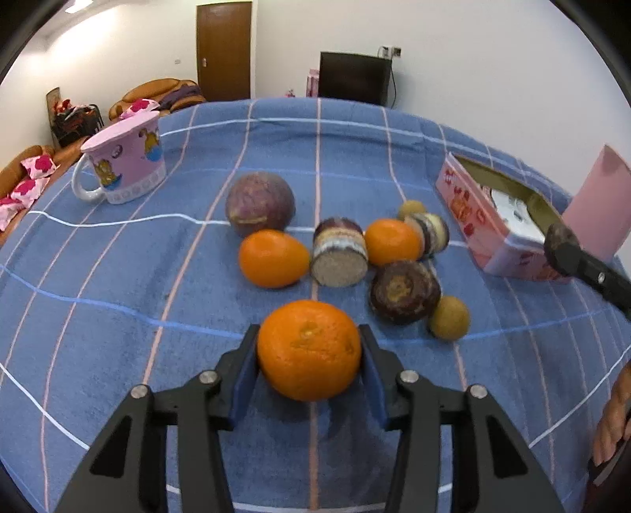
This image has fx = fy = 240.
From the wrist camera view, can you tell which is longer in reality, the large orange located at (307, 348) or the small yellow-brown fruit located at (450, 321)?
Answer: large orange
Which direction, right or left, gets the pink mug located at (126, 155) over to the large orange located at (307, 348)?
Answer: right
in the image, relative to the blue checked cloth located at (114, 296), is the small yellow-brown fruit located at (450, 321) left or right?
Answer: right
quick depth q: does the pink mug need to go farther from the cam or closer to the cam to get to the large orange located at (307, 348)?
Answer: closer
